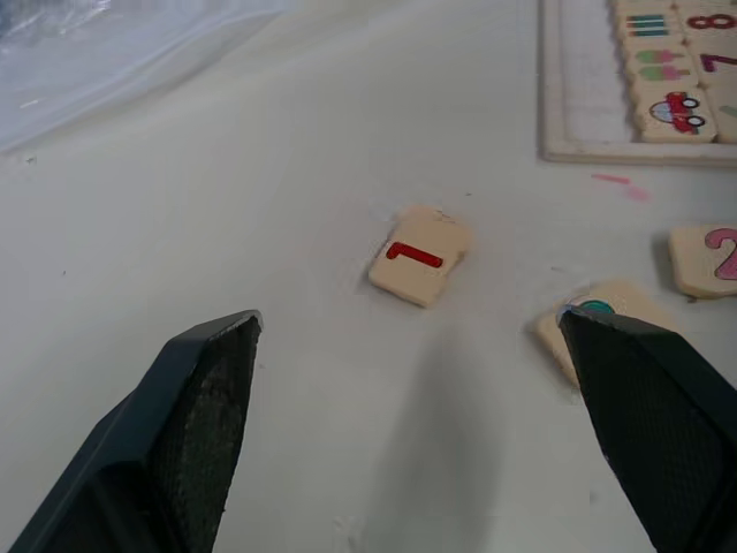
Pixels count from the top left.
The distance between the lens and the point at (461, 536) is 4.4in.
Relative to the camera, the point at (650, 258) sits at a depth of 6.0in.
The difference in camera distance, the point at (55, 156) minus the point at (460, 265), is 3.1in.
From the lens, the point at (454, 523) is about 4.5in away.
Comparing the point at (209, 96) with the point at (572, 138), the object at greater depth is the point at (209, 96).
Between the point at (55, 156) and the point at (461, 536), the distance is 10.4in.
